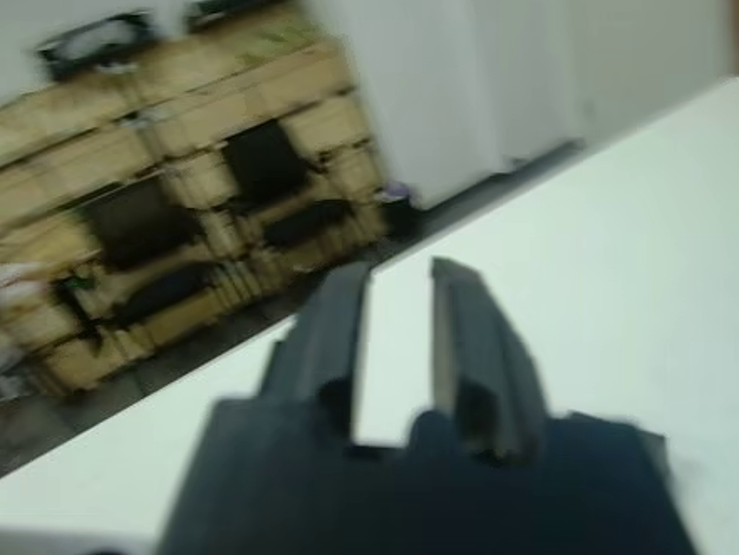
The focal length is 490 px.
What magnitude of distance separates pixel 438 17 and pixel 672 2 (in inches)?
41.24

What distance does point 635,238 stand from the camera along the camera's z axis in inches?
19.33

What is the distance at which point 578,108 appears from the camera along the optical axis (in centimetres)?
270.7

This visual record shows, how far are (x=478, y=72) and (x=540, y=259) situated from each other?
2.35 m

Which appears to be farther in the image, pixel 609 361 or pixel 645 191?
pixel 645 191

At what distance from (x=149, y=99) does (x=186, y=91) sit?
0.18m

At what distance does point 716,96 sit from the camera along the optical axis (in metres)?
0.80

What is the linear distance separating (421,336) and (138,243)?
242.7 cm

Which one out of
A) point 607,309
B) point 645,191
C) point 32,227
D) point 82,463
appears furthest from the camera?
point 32,227

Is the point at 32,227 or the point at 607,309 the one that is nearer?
the point at 607,309

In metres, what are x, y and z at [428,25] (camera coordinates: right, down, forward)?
(0.296, -1.249, 2.562)

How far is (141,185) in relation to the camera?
2.55 m

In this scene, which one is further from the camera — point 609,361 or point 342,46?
point 342,46

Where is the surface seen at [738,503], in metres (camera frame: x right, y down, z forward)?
(0.179, 0.110, 0.221)

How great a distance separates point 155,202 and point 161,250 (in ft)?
0.80

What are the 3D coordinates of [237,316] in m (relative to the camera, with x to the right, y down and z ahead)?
(-0.732, 0.217, 2.778)

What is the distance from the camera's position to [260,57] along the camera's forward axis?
8.964ft

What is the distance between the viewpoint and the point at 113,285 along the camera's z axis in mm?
2634

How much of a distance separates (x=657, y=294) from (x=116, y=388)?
2.66 metres

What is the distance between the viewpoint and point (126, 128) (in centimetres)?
264.9

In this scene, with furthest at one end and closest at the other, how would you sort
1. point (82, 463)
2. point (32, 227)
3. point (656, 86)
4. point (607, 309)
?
point (32, 227) > point (656, 86) > point (82, 463) > point (607, 309)

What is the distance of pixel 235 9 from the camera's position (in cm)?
264.5

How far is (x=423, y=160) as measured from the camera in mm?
2779
